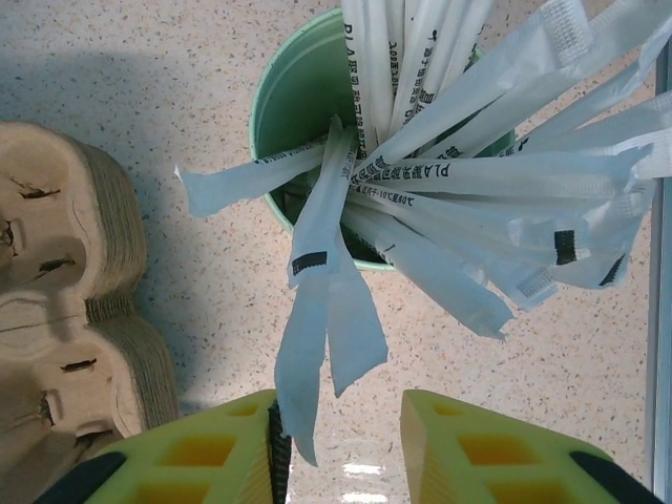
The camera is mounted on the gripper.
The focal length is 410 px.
Q: Viewing the camera frame correctly, on which side of the gripper is the straws at [504, 173], left or right?
A: Right.
Q: If you cut out the mint-green cup at [278, 100] and the straws at [504, 173] and pasted them in a row keeping their left-to-right order, which would be leftmost, the straws at [504, 173] or the mint-green cup at [278, 100]?
A: The mint-green cup.
